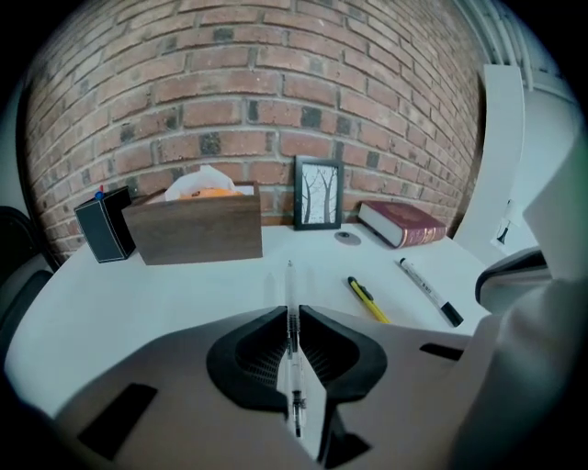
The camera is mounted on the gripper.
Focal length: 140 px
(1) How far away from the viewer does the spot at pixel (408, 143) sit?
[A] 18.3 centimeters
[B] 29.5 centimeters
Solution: [B]
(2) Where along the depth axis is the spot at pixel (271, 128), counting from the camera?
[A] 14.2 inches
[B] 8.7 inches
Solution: [B]
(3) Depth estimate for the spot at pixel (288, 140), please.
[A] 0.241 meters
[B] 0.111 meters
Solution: [A]
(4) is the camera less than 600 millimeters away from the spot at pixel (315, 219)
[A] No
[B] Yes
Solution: [B]
